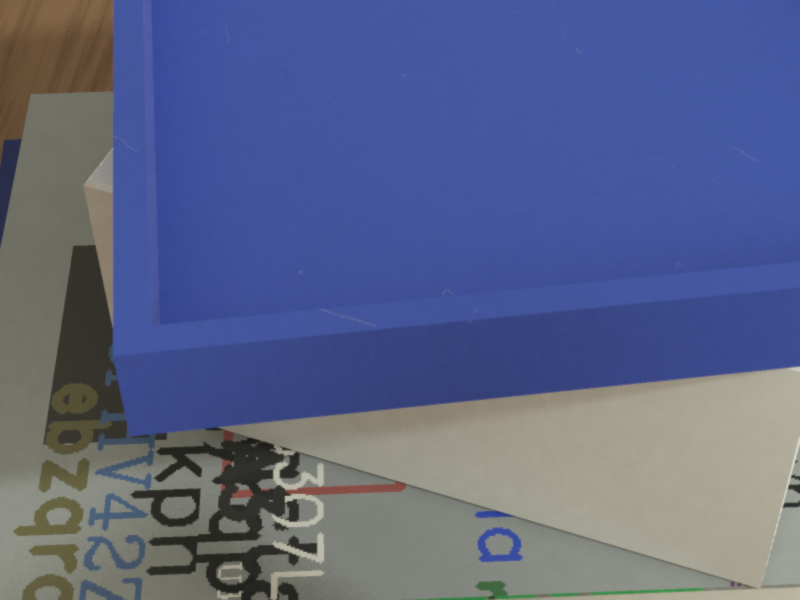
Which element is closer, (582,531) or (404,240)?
(404,240)

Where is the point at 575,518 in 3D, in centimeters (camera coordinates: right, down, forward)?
(3.1, 3.8, 27.9)

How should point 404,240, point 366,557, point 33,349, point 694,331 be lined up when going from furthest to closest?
point 33,349, point 366,557, point 404,240, point 694,331

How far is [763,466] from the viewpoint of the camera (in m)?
0.25

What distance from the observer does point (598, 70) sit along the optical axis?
0.916 ft

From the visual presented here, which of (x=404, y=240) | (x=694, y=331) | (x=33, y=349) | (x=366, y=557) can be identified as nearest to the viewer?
(x=694, y=331)

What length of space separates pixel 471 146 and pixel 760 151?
4.7cm

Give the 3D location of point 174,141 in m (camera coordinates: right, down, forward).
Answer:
(-0.038, -0.026, 0.267)

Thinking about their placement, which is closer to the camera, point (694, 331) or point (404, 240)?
point (694, 331)

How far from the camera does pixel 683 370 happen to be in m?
0.23

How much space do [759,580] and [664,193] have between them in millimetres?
69

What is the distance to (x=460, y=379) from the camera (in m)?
0.23

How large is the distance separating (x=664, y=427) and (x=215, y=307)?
0.241 ft

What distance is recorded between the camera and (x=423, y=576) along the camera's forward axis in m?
0.28

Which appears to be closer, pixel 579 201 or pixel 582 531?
pixel 579 201

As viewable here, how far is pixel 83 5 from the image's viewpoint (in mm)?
486

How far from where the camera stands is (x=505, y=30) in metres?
0.29

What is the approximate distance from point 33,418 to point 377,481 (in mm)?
67

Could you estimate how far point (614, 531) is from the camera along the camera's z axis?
0.28 m

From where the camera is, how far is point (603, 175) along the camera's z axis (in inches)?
10.23

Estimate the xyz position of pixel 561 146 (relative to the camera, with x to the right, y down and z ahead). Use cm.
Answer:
(2.7, -2.5, 26.5)

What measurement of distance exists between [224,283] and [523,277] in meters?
0.04

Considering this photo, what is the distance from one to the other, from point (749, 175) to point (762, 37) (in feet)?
0.12
